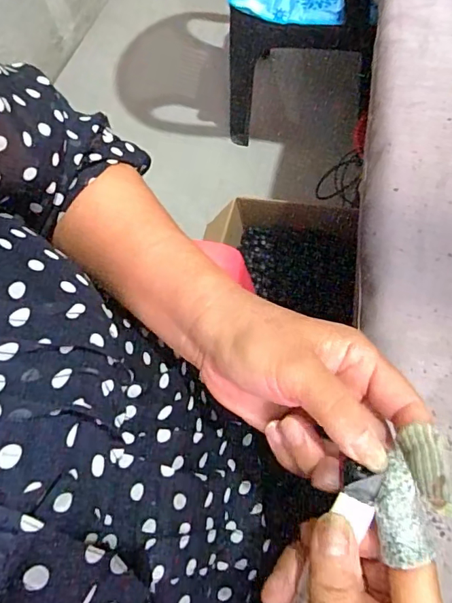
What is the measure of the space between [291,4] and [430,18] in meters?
0.500

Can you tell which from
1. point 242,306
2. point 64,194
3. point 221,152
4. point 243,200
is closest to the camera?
point 242,306

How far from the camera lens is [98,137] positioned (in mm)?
317

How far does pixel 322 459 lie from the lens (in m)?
0.238

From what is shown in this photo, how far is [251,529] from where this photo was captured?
320 mm

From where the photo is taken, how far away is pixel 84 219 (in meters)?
0.308

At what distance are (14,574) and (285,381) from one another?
0.126 m

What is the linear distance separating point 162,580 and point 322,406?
0.124 metres

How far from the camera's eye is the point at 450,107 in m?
0.403

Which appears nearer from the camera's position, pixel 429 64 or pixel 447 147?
pixel 447 147

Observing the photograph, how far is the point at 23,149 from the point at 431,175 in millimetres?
308

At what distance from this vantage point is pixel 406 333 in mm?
324

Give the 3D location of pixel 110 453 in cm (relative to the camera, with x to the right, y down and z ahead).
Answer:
(-5.2, 6.7, 22.9)

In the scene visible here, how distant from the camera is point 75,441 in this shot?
0.200 meters

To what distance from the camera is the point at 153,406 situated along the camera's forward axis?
28.6 cm

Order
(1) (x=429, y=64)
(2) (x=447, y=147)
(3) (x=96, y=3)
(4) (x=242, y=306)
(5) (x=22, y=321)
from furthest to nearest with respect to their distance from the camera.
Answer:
(3) (x=96, y=3) → (1) (x=429, y=64) → (2) (x=447, y=147) → (4) (x=242, y=306) → (5) (x=22, y=321)

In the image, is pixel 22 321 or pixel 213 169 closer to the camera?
pixel 22 321

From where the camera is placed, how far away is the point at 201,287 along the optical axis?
275mm

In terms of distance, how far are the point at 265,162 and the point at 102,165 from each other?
2.924 ft

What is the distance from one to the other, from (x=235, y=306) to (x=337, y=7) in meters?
0.815

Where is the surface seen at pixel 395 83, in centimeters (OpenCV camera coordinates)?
(16.6, -21.4, 42.7)

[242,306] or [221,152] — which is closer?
[242,306]

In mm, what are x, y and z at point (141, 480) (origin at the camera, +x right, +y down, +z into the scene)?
(-43, 91, 264)
